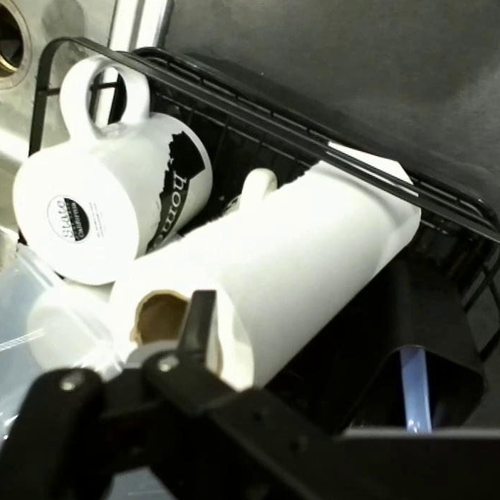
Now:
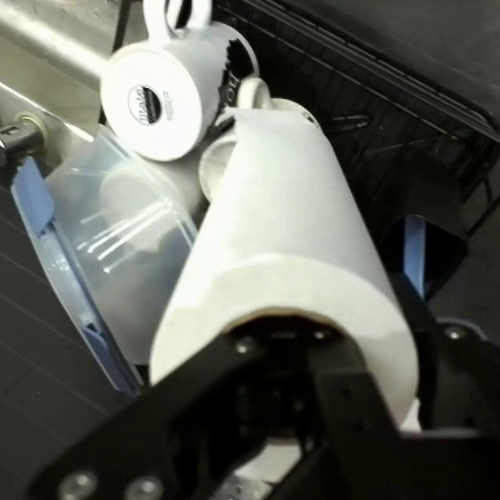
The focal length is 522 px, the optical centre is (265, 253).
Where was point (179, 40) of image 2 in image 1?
[109, 139]
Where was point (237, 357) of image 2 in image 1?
on the gripper
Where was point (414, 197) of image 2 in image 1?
[410, 317]
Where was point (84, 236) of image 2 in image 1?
out of view
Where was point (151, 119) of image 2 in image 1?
[77, 235]
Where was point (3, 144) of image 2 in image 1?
out of view
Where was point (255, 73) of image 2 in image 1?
[206, 170]
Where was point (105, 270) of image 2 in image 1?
hidden
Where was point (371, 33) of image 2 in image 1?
[336, 116]
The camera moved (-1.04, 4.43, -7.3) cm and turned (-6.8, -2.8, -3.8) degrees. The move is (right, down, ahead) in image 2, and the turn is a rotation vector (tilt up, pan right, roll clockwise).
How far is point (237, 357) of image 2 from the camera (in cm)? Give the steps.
Match in image 1: it moves with the camera, so can't triangulate
Estimated depth ≈ 11.3 cm
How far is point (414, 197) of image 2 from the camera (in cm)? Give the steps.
Match in image 1: (410, 317)
Lens distortion: small
Corrected for the turn = (410, 317) rotated by (6.8, 2.8, 3.8) degrees = (434, 266)
Shift in y = 266 − 197 = 69 px
Pixels from centre = 266 − 253 = 13 px
Depth = (focal length × move down − pixels from centre × move ahead) / shift = (522 × 4.43 − 13 × (-7.3)) / 69 = (2312.46 − (-94.9)) / 69 = 2407.36 / 69 = 34.9 cm
